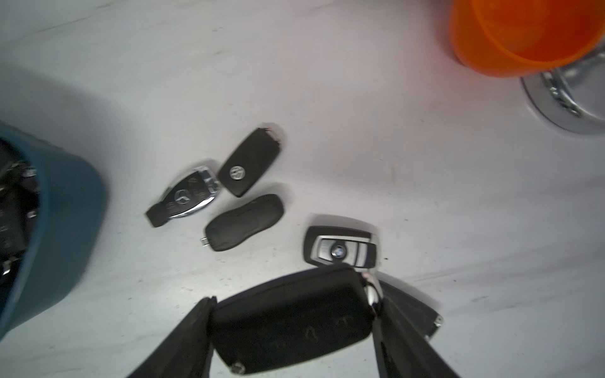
Which border of the image, right or left, is farther from the box located at (62, 202)?
A: left B: right
B
Suppose you trimmed away the left half of the picture. Would most of the box located at (62, 202) remain?
A: no B: yes
A
Suppose each object is pasted where the other one was. Is the VW key located at (249, 167) now to the left or right of the BMW fob located at (342, 250)?
A: left B: right
B
